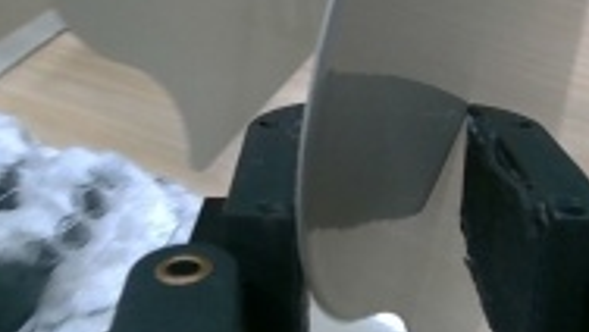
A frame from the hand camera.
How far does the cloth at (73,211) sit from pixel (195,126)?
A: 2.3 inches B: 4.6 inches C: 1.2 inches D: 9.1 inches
A

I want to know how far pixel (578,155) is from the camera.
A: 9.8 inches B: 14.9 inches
A

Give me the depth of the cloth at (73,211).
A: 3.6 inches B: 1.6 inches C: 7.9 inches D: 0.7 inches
C

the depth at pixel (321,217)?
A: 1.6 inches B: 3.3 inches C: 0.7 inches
B

